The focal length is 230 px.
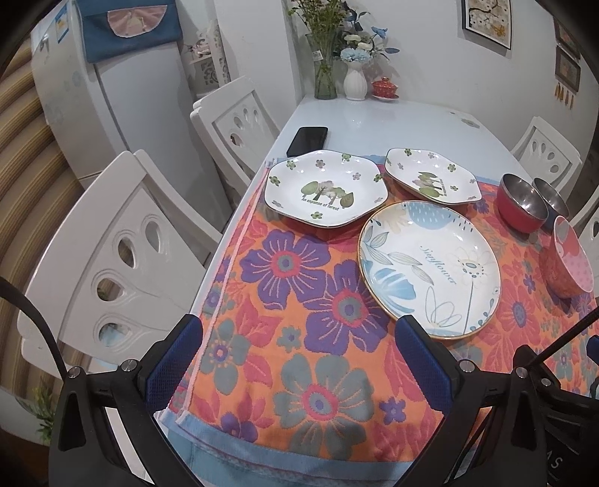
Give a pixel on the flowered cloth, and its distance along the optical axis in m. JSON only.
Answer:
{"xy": [300, 375], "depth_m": 0.204}

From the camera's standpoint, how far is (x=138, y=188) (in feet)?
0.985

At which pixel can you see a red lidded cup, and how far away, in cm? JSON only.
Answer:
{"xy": [385, 88], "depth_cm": 67.4}

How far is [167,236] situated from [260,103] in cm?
55.2

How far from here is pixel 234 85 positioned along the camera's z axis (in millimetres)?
499

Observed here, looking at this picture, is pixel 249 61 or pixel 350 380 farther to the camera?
pixel 249 61

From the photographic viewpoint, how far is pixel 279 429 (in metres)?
0.168

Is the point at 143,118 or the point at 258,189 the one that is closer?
the point at 258,189

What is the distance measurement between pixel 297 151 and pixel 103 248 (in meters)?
0.422

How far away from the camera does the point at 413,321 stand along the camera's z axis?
3.77 inches

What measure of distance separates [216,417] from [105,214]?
11.60 inches

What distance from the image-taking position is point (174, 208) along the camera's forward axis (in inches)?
14.70

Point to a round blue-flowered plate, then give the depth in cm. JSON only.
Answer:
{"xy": [429, 268], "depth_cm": 25.5}

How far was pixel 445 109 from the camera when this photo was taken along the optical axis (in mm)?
696

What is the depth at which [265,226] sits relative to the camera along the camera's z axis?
33.6 cm

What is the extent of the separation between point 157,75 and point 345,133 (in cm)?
84.0

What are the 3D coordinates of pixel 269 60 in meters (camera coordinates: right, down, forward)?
(-0.098, -0.669, 0.604)

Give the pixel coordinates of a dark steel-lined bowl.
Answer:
(550, 197)

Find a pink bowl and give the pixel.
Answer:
(569, 259)

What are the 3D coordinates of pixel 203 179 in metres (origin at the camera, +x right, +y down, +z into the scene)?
(-0.509, -0.385, 1.139)

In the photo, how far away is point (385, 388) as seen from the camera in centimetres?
18.4

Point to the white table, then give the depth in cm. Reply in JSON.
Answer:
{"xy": [374, 116], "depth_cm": 61.5}

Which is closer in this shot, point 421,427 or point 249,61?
point 421,427
